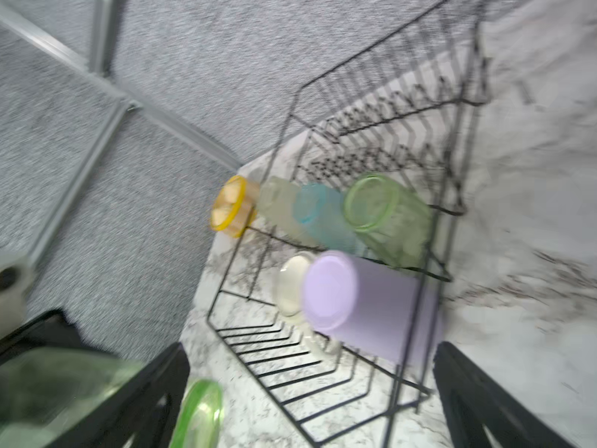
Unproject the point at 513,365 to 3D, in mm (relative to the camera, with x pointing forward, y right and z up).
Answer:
(213, 187, -115)

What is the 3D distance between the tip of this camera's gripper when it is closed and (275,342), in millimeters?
385

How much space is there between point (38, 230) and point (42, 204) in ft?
0.209

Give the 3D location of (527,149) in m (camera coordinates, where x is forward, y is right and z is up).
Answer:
(0.262, 0.252, 0.076)

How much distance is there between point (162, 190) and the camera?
0.838 meters

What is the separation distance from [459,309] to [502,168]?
0.514ft

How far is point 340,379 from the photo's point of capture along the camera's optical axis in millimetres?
332

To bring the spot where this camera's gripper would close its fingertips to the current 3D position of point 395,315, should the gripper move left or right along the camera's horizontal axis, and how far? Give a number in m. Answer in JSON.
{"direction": "right", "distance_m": 0.072}

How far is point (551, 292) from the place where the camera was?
0.211 m

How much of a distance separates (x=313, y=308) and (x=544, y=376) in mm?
194

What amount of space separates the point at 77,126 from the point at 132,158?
0.464 ft

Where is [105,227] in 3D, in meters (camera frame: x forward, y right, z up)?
(0.735, -0.546, -0.009)

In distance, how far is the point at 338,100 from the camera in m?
0.605

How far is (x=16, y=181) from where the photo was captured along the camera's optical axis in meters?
0.630

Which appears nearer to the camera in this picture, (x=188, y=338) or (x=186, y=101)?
(x=188, y=338)

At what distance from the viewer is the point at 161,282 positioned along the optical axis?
0.813m

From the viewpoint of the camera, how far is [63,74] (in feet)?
2.295

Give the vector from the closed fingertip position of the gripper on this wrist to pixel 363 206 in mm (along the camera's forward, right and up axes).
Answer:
(159, 65, 64)

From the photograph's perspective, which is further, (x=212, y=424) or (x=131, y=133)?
(x=131, y=133)

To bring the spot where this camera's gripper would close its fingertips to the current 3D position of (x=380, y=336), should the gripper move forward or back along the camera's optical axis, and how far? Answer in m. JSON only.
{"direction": "forward", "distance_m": 0.098}

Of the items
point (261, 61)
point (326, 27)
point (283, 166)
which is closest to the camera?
point (326, 27)

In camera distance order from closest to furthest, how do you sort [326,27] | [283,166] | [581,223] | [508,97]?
[581,223] → [508,97] → [326,27] → [283,166]

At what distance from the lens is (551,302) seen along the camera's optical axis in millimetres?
209

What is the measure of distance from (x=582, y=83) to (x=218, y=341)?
0.711 metres

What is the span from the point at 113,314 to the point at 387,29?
934 mm

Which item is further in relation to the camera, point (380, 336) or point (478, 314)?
point (478, 314)

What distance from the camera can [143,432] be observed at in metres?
0.083
